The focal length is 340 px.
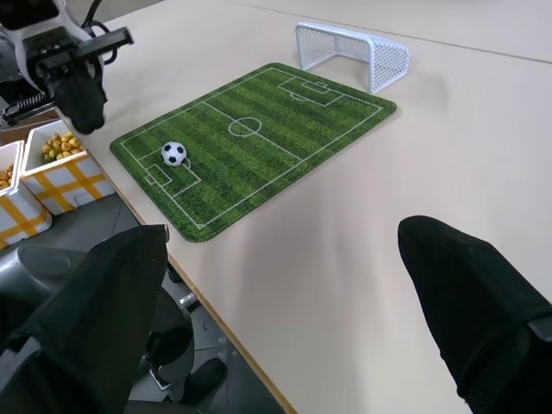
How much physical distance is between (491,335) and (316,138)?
0.263 metres

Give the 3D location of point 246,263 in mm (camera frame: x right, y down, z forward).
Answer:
(-16, 38, 228)

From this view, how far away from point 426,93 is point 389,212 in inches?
6.68

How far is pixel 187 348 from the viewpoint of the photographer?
680 mm

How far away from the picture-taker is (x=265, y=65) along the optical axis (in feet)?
1.462

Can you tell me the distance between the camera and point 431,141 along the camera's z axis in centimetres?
28.3

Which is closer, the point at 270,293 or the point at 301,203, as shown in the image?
the point at 270,293

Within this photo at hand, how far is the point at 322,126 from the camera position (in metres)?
0.324

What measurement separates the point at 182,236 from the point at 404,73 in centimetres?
29.1

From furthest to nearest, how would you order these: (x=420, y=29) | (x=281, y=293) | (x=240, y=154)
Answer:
(x=420, y=29), (x=240, y=154), (x=281, y=293)

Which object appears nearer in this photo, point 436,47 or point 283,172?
point 283,172

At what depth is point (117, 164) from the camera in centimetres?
34.0

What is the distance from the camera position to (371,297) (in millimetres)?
195

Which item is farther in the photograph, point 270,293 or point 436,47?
point 436,47

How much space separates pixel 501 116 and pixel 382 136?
103mm

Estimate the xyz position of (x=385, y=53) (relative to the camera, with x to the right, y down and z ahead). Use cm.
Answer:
(11.5, -15.2, 33.6)

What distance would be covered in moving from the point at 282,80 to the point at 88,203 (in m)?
1.383

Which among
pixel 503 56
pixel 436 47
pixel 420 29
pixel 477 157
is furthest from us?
pixel 420 29

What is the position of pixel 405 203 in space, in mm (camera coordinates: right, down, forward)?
(96, -2, 241)

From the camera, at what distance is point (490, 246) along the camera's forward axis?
0.074 meters

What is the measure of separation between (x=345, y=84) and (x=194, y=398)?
80.7cm

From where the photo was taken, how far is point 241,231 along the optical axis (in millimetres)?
249

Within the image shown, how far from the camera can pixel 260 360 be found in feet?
0.592
